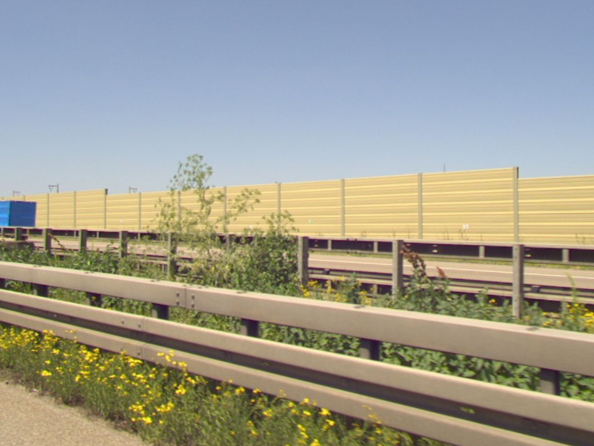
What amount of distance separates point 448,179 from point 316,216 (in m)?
8.67

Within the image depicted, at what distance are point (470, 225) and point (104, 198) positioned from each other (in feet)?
108

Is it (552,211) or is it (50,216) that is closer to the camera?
(552,211)

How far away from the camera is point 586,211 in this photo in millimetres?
25614

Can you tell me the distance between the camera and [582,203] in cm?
2577

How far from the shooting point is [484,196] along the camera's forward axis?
28.7 m

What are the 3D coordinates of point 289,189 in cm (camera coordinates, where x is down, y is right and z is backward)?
(-201, -42, -3713)

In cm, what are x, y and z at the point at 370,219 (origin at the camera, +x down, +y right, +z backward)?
(-21, 395, -3311)

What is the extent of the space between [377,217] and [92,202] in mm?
29268

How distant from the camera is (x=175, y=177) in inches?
320

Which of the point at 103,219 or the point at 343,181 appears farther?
the point at 103,219

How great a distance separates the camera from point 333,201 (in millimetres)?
34816

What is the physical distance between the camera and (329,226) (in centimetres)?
3504

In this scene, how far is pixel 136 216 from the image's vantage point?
48.1 meters

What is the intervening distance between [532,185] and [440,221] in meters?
4.85

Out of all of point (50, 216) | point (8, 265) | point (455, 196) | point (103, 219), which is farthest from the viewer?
point (103, 219)

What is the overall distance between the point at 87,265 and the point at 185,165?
2.46 metres

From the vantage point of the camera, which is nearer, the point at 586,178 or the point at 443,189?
the point at 586,178

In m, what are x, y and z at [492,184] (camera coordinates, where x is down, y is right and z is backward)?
(-1.74, 9.13, -28.40)

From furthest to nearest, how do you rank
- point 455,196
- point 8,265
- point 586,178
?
point 455,196
point 586,178
point 8,265

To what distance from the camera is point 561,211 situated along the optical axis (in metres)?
26.3

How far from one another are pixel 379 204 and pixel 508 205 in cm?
705

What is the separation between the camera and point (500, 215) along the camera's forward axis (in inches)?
1108
